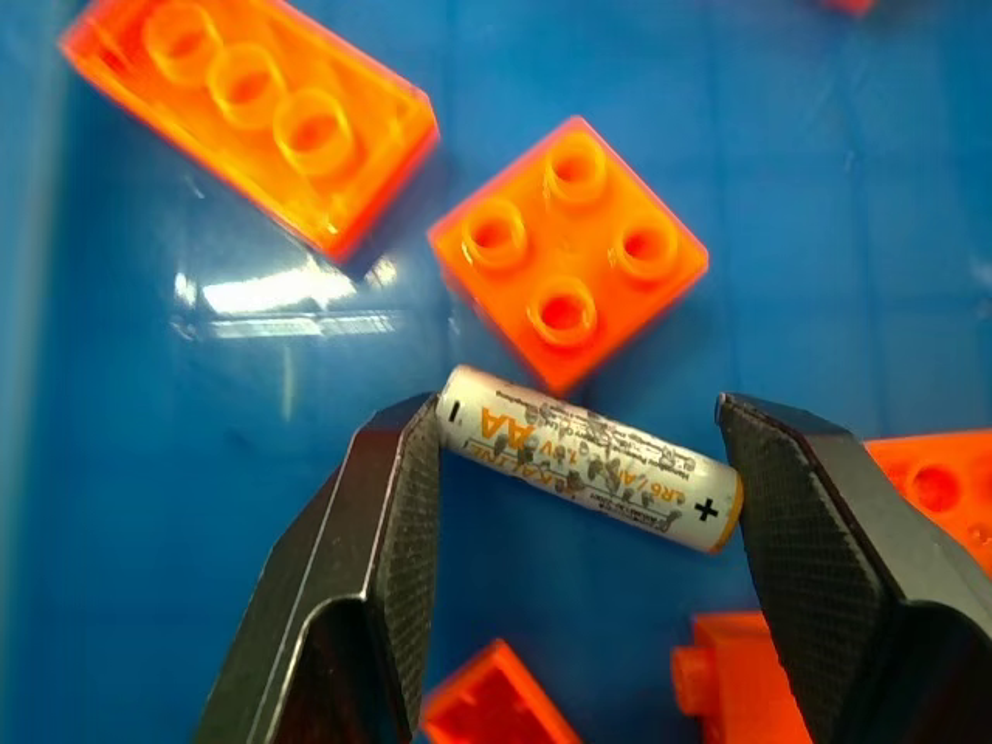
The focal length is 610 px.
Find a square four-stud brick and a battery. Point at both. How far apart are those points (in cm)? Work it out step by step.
Square four-stud brick: at (566, 250), depth ≈ 9.6 cm
Battery: at (585, 478), depth ≈ 9.5 cm
Offset across the image ≈ 3.6 cm
Depth offset = 9.6 − 9.5 = 0.1 cm
Straight-line distance = √(offset across the image² + depth offset²) = √(3.6² + 0.1²) = 3.6 cm
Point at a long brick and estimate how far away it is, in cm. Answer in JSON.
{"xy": [250, 117], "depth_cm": 9.8}
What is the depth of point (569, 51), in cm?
11.8
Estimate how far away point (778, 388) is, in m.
0.109
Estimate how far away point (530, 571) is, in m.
0.105
